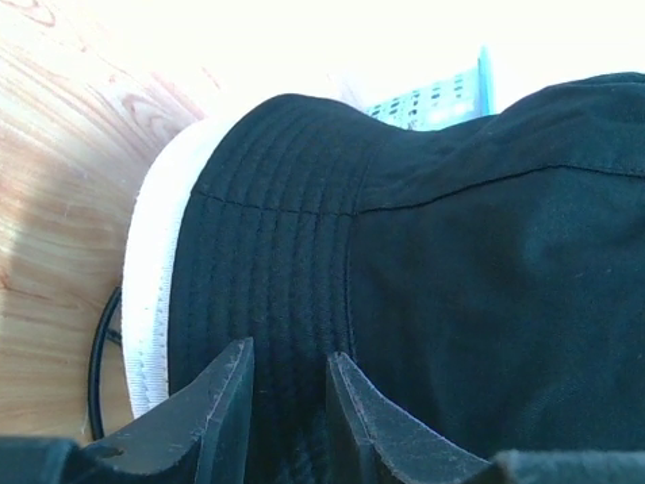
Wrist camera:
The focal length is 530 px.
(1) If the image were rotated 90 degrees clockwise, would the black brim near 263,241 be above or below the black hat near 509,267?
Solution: above
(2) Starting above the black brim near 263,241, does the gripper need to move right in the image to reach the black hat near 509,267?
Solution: yes
